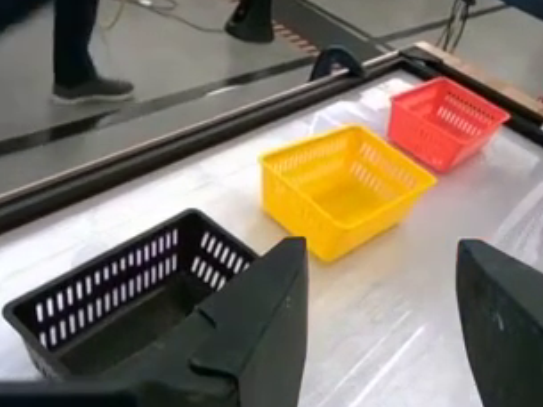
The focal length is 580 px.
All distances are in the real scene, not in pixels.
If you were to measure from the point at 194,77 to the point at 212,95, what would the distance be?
154 mm

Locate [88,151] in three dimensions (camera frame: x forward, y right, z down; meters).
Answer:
(1.944, -0.591, -0.172)

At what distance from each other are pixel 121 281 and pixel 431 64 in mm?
704

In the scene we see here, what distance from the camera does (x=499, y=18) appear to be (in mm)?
3958

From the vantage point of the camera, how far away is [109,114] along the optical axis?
2.144m

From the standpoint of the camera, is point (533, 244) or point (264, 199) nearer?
point (264, 199)

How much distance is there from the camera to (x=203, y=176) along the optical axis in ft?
1.880

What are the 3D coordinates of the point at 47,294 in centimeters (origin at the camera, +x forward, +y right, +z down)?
(36.5, -13.3, 5.4)

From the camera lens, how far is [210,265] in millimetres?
449

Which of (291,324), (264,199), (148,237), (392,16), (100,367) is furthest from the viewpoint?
(392,16)

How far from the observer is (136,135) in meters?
2.069

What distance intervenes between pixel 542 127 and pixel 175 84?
180.1 cm

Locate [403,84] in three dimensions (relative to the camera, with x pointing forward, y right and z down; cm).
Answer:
(86.9, 20.5, -18.5)

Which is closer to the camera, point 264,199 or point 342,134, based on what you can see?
point 264,199

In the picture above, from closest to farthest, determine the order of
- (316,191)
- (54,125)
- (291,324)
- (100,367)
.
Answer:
(291,324)
(100,367)
(316,191)
(54,125)

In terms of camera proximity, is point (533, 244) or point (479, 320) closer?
point (479, 320)

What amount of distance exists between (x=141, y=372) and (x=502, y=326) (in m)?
0.051

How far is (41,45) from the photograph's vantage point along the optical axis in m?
2.405

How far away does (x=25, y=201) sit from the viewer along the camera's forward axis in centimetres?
47.8

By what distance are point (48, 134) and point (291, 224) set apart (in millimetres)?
1644

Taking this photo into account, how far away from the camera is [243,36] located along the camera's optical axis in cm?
293.9

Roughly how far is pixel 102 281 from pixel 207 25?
2.737 meters

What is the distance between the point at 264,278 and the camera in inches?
3.48
